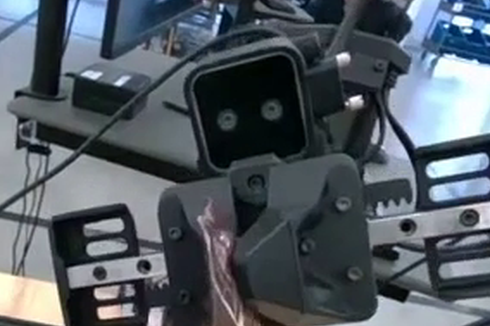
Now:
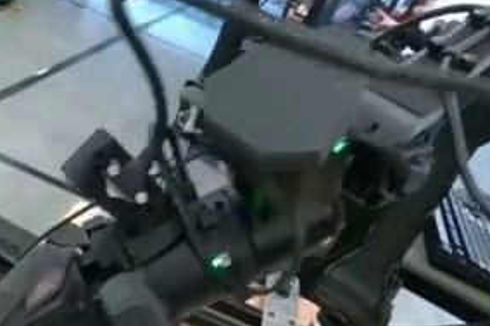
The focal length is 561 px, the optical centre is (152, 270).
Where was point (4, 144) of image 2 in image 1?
out of view
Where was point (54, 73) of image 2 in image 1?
out of view
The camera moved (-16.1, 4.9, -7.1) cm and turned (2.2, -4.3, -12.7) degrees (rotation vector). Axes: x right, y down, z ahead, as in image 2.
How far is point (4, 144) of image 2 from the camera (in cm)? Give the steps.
In image 1: out of view, so can't triangulate
Depth ≈ 270.5 cm
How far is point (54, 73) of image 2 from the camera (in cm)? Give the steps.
In image 1: out of view, so can't triangulate
Depth ≈ 371.4 cm
